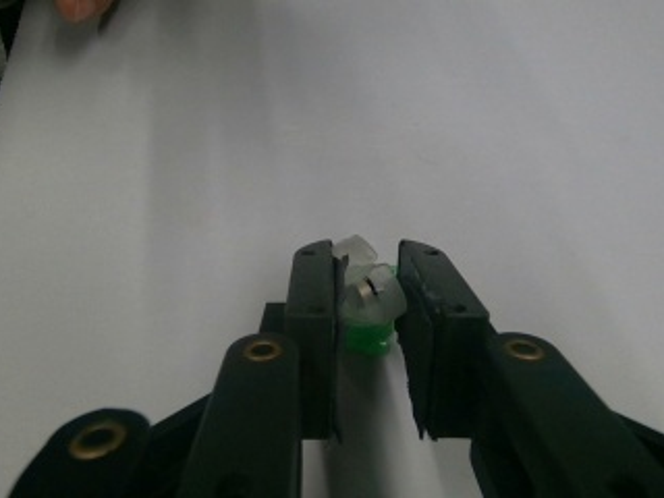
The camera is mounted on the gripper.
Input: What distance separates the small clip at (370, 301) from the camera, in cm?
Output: Its depth is about 9.2cm.
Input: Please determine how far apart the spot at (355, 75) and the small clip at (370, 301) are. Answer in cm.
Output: Best guess: 10.4cm.
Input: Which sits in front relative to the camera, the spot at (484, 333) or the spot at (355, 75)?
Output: The nearer one is the spot at (484, 333).
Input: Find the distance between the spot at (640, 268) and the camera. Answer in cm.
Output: Maybe 12.8cm.
